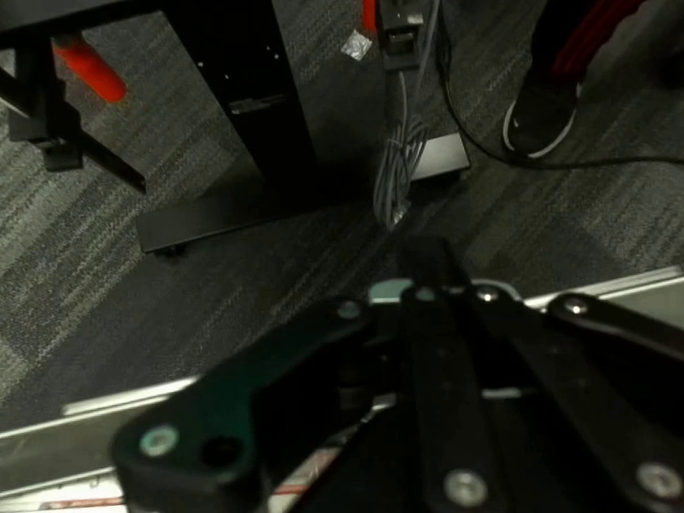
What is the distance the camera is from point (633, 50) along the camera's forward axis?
105.6cm

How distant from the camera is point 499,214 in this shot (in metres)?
1.00

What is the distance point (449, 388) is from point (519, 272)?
3.097 ft

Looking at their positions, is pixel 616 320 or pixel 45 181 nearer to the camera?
pixel 616 320

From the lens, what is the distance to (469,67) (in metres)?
1.08

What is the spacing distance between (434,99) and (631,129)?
38.9 cm

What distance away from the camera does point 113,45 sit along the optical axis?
1149mm

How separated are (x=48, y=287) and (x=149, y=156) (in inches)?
12.70

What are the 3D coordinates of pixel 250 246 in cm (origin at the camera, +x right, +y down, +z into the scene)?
(-17.6, -2.0, 101.2)

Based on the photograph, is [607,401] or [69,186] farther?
[69,186]

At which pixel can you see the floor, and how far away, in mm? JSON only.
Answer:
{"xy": [108, 313], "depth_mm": 1004}

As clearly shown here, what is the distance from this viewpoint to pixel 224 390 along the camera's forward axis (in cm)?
9.4

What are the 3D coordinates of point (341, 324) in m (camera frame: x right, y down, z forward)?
(0.000, 0.015, 0.117)

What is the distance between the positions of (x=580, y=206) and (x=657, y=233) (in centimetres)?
14.8

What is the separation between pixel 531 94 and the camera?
0.97 meters

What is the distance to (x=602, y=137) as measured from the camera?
101.8 cm

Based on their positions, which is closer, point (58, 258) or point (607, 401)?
point (607, 401)

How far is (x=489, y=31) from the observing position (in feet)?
3.61
